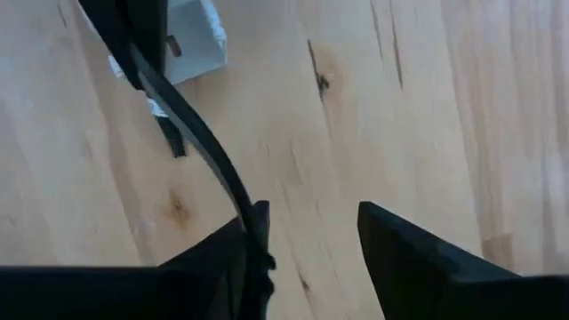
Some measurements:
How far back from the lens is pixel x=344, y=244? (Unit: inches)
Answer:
I'd estimate 7.9 inches.
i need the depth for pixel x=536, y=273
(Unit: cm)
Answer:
Close to 22.4 centimetres.
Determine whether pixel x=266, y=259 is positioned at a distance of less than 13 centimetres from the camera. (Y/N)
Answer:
Y.
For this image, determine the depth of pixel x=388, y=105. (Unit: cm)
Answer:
20.0 centimetres or so.
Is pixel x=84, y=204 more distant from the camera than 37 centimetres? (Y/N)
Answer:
N.
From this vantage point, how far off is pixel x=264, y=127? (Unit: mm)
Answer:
Maybe 189 millimetres.
